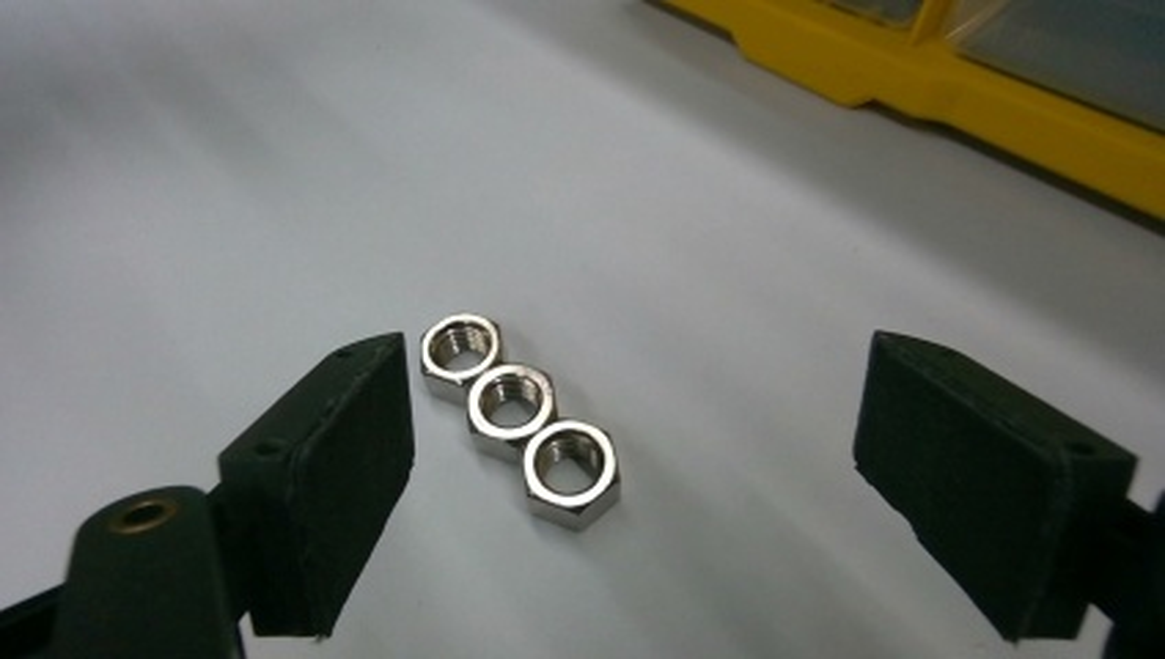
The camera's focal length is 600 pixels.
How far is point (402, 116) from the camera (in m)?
0.227
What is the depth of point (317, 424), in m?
0.069
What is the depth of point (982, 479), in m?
0.073
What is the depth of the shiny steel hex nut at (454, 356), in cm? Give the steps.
Physical size ≈ 2.2 cm
Edges: (428, 385), (488, 321)
Size in the image = √((488 − 428)² + (385 − 321)²) = 88 px
Depth = focal length × physical size / size in the image = 600 × 2.2 / 88 = 15.0 cm
